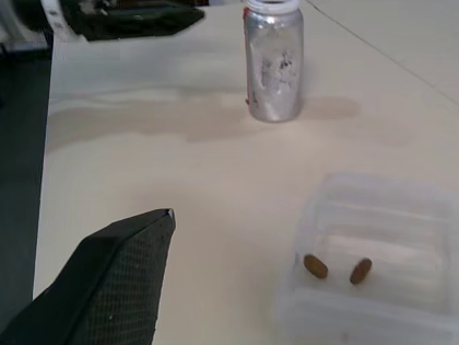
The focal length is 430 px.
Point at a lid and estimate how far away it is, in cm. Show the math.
Pixel: (267, 2)
Endpoints: (247, 3), (298, 3)
Apparent size = 298 - 247 = 51 px
Real size ≈ 4.3 cm
Distance from the camera = focal length × real size / apparent size = 430 × 4.3 / 51 = 36.3 cm
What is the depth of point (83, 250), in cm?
7.1
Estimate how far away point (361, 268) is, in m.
0.260
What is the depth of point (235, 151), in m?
0.368
